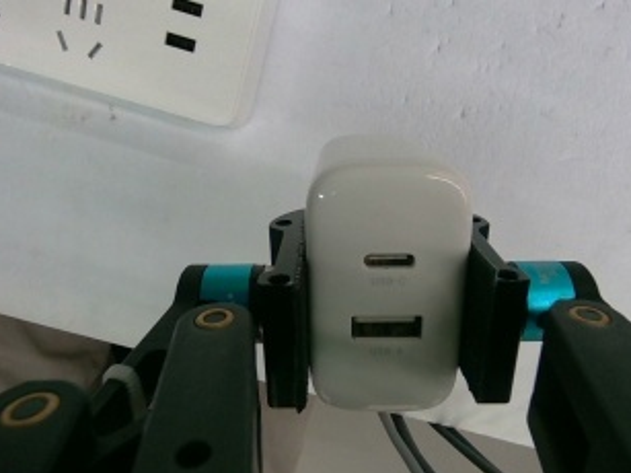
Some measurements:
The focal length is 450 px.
- Which side should I shove the power strip from, right or left, so it slides out of the frame across the more distant side edge?
= left
- If the wrist turned the camera toward the power strip, would it be turning right or left?
= left
- With +z pointing forward from the camera, does the white UGREEN charger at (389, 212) have the lesser z coordinate compared with the power strip?
= yes
- Would the power strip lead if the white UGREEN charger and the power strip got reeled in toward the camera together?
= no
